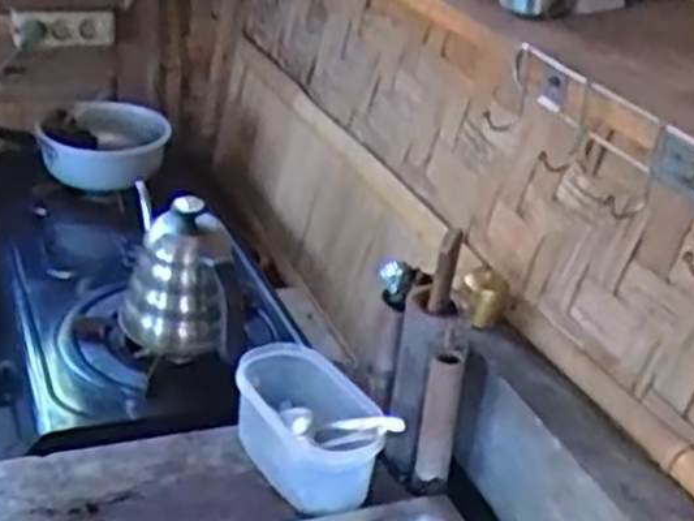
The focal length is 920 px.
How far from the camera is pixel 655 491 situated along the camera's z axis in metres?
0.740

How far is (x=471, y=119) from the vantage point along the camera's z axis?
1.027 meters

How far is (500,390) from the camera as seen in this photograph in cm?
86.2

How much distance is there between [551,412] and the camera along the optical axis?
2.617 ft

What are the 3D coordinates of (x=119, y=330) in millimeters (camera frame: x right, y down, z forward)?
(-264, 81, 1057)

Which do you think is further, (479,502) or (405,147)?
(405,147)

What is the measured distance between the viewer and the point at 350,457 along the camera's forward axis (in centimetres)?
81.4

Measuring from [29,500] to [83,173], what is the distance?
635mm

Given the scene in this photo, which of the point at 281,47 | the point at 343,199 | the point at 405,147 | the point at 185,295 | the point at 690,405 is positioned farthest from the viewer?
the point at 281,47

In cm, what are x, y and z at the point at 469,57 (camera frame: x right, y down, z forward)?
(13.5, -22.4, 102.6)

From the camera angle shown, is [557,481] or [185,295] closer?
[557,481]

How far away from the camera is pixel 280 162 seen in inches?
57.08

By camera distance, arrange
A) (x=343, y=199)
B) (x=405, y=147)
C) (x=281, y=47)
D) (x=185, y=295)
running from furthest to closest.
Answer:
(x=281, y=47) → (x=343, y=199) → (x=405, y=147) → (x=185, y=295)

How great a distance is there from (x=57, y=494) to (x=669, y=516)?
516mm

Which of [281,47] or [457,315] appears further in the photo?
[281,47]

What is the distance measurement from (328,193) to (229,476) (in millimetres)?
535

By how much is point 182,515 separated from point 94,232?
2.056 feet

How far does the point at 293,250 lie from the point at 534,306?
0.559m

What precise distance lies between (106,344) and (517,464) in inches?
19.12

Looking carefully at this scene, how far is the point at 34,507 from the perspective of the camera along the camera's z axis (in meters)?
0.802

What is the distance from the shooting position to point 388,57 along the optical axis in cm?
114.8

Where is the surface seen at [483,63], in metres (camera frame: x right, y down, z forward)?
(0.146, -0.210, 0.990)

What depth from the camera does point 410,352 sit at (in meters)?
0.859
